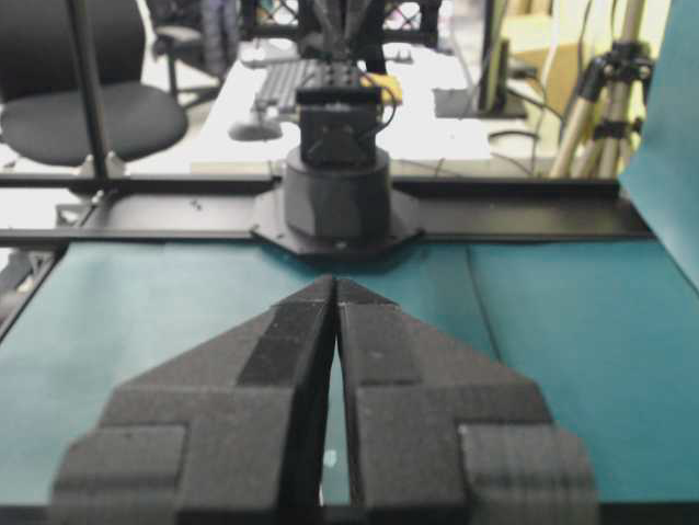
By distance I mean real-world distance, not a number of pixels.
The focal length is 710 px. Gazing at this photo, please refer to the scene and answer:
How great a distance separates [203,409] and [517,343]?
0.55 meters

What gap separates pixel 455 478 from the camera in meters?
0.08

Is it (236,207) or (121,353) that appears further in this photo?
(236,207)

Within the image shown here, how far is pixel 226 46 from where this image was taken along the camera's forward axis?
3.57 metres

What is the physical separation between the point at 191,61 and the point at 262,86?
7.685 feet

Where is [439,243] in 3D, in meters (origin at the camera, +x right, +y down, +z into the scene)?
(0.097, -0.020, 0.763)

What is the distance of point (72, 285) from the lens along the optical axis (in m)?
0.69

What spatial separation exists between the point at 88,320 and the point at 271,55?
3.530ft

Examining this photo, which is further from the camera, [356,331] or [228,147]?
[228,147]

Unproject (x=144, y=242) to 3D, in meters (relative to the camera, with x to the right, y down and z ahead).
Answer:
(-0.221, -0.021, 0.766)

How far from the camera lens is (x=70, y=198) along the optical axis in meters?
0.89

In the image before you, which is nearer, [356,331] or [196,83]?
[356,331]

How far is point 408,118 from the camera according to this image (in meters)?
1.34

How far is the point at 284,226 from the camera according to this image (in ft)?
2.48

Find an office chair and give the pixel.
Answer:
(76,76)

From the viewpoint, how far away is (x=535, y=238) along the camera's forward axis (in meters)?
0.78

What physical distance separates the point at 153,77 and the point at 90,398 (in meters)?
3.13

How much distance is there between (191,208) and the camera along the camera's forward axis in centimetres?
84.3
